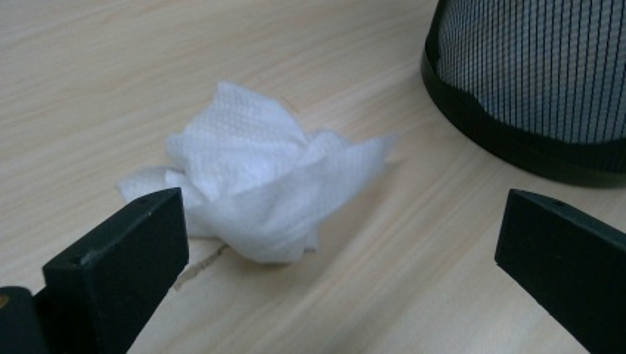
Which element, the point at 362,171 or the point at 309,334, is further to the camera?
the point at 362,171

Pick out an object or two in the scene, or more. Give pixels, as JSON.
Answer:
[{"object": "tissue", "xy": [259, 177]}]

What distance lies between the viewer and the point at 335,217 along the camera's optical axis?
0.559 ft

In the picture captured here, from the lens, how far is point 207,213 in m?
0.123

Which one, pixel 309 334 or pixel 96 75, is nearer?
pixel 309 334

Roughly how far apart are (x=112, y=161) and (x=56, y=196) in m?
0.031

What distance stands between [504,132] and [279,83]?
149 millimetres

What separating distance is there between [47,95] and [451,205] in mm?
257

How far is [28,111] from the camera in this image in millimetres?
194

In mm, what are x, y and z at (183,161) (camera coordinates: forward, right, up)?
(160, -65, 8)

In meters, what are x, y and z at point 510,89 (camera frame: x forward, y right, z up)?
(0.186, 0.115, 0.051)

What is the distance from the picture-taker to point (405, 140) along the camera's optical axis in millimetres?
206

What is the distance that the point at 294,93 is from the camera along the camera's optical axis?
0.730ft

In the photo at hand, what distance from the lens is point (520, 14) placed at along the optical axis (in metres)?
0.165

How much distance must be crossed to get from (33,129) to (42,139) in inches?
0.43

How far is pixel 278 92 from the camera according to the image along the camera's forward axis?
0.222m

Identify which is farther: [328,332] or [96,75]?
[96,75]

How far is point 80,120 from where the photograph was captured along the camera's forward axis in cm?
19.3
